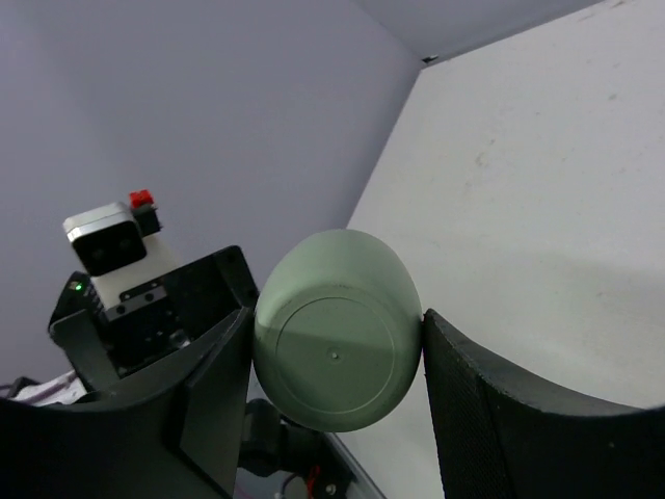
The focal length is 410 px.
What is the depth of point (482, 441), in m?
0.07
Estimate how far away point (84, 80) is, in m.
0.66
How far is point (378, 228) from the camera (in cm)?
75.8
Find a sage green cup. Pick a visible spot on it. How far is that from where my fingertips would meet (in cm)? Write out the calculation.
Where the fingertips would meet: at (336, 305), depth ≈ 14.9 cm
Sage green cup: at (340, 312), depth ≈ 12.2 cm
Ahead = object depth − fingertip depth = 12.2 − 14.9 = -2.7 cm
Right of the fingertips ≈ 0.1 cm
Down from the fingertips ≈ -0.1 cm
Total distance = √(ahead² + right² + down²) = √((-2.7)² + 0.1² + (-0.1)²) = 2.7 cm
